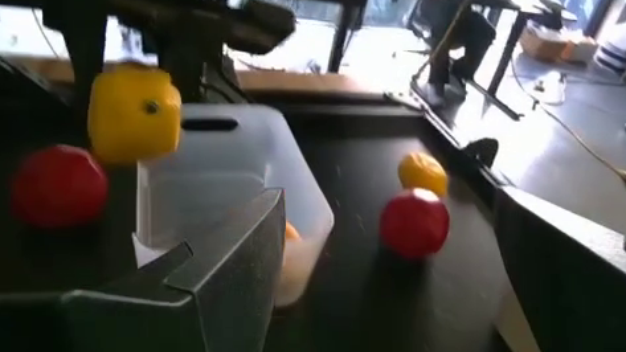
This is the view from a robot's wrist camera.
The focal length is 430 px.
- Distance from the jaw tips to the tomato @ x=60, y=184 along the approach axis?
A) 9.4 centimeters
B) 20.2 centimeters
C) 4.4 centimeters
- B
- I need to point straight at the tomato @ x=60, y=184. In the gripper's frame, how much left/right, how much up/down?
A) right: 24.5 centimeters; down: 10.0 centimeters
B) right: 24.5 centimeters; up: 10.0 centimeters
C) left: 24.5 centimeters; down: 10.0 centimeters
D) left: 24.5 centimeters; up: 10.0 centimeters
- C
